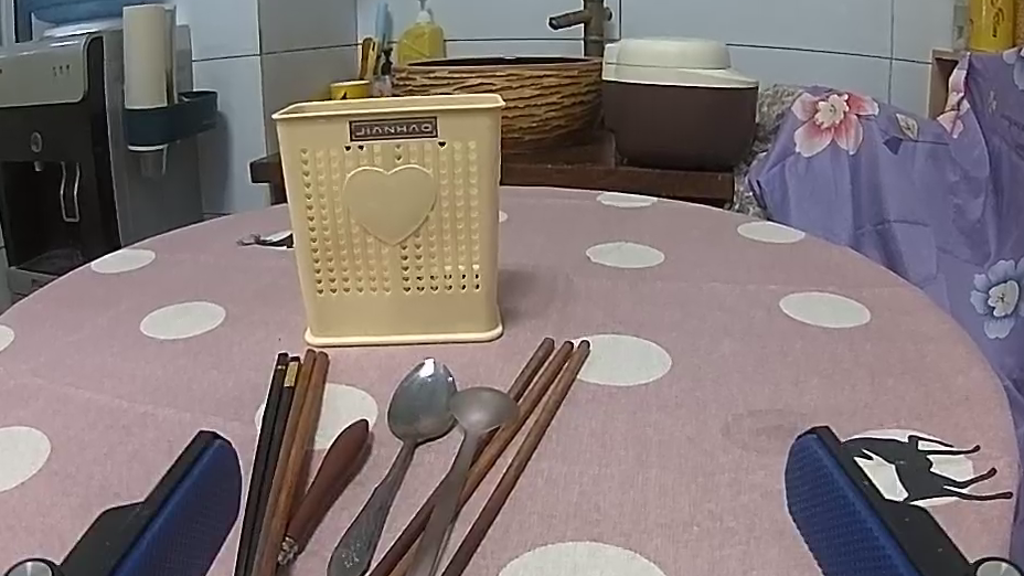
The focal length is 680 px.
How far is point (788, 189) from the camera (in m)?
0.901
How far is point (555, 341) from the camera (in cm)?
44.7
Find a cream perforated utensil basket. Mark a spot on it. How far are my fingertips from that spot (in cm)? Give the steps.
Where the fingertips would meet: at (517, 428), depth ≈ 12.9 cm
Cream perforated utensil basket: at (390, 183), depth ≈ 40.8 cm
Ahead = object depth - fingertip depth = 40.8 - 12.9 = 27.9 cm
Right of the fingertips ≈ -7.5 cm
Down from the fingertips ≈ -7.2 cm
Distance = √(ahead² + right² + down²) = √(27.9² + (-7.5)² + (-7.2)²) = 29.8 cm
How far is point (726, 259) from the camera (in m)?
0.590
